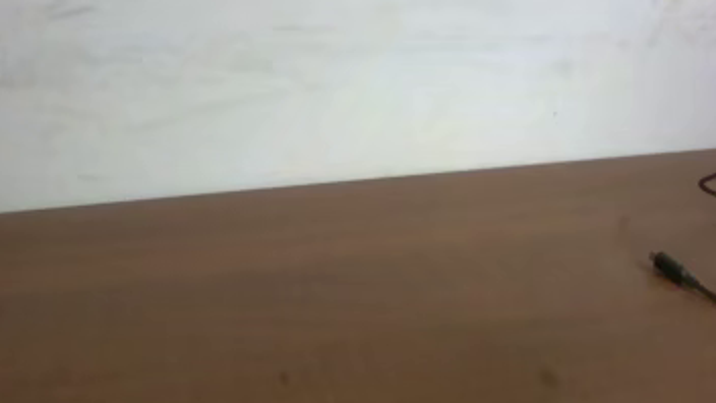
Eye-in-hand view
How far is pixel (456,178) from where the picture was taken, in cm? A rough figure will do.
66 cm

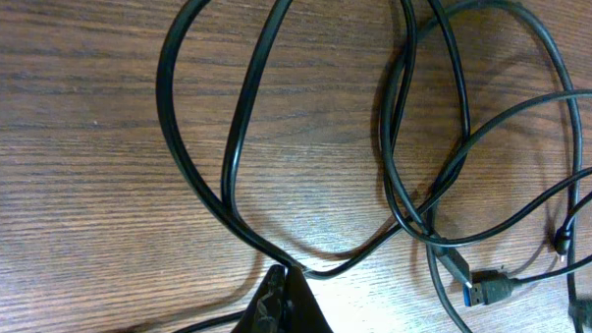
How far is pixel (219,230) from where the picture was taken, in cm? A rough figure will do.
12 cm

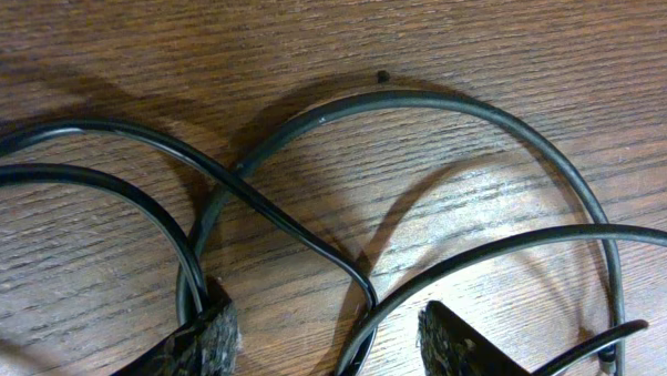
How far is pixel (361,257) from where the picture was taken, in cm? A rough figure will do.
10 cm

